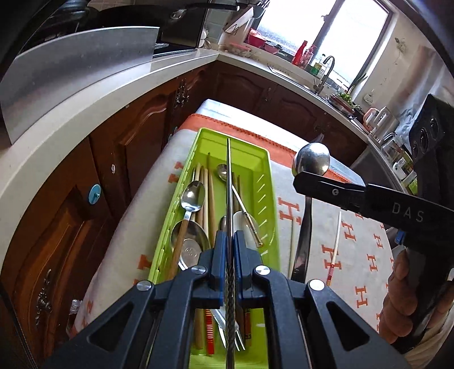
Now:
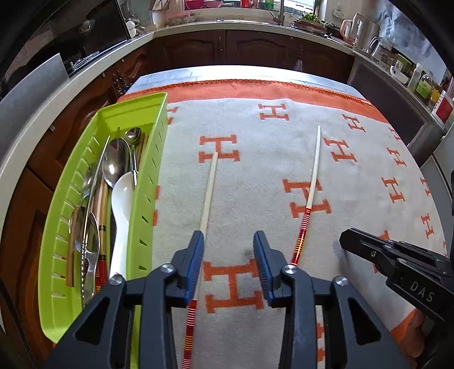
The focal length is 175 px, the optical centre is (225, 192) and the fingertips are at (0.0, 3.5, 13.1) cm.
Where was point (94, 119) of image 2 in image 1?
[197, 135]
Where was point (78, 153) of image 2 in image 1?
[186, 165]
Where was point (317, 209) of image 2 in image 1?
[335, 266]
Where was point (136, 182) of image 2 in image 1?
[253, 226]
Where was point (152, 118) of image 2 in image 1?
[248, 165]
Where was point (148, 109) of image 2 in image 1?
[246, 155]
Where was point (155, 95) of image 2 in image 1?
[258, 148]
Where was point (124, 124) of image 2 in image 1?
[217, 154]
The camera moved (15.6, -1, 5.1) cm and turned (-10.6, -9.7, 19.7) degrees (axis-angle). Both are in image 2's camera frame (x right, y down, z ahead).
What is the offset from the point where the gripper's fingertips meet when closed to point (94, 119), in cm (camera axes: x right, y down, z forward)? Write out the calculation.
Match in image 1: (197, 135)
Lens distortion: too large to triangulate
Depth ≈ 18.1 cm
Right of the camera ≈ -18.8 cm
Down from the camera ≈ -10.5 cm
Offset = (right, down, depth) - fingertips = (-18.8, -10.5, 18.1) - (0.0, 3.5, 13.1) = (-18.8, -14.0, 5.0) cm
If I closed now, would that point be between the fingertips? no
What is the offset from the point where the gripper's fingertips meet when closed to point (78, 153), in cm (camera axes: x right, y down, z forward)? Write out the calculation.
Match in image 1: (186, 165)
Lens distortion: too large to triangulate
Depth ≈ 15.6 cm
Right of the camera ≈ -18.4 cm
Down from the camera ≈ -5.0 cm
Offset = (right, down, depth) - fingertips = (-18.4, -5.0, 15.6) - (0.0, 3.5, 13.1) = (-18.4, -8.5, 2.5) cm
If I closed now, would that point be between the fingertips? no
